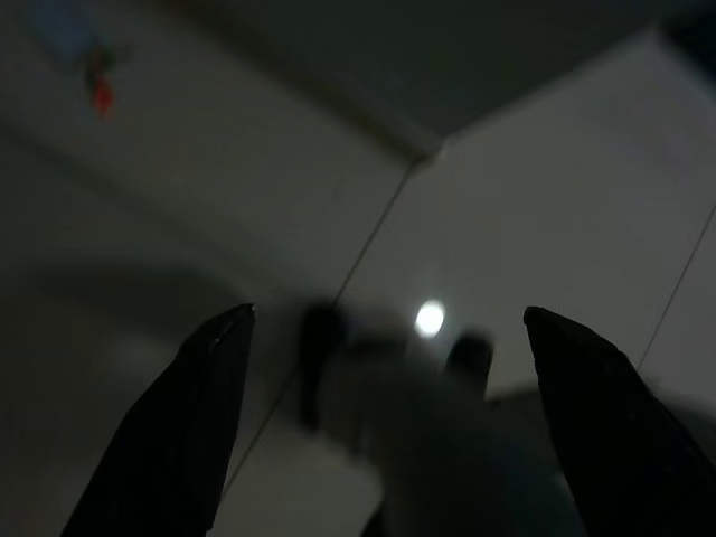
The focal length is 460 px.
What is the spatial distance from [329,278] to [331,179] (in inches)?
5.44

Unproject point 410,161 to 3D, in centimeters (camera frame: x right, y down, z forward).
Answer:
(7.0, -15.3, 66.5)

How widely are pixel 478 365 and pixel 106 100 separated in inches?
24.42

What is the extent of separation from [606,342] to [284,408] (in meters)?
0.59

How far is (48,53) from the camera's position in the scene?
54.9cm

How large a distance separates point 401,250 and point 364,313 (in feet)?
0.35

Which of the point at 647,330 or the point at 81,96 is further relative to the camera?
the point at 647,330

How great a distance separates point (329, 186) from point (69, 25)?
1.215 feet

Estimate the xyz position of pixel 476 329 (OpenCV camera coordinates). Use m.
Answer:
(0.174, 0.095, 0.693)

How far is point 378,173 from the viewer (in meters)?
0.66

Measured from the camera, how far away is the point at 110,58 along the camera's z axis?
568 millimetres

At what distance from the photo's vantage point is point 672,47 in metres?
0.85

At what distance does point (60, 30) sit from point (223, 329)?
2.110 feet

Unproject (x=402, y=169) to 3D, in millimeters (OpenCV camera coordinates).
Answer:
(59, -143, 669)

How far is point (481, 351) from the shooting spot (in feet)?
2.27

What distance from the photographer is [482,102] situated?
0.43 metres

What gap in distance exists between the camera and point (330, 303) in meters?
0.64

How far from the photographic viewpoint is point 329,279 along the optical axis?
0.64 m

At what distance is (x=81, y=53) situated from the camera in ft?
1.83
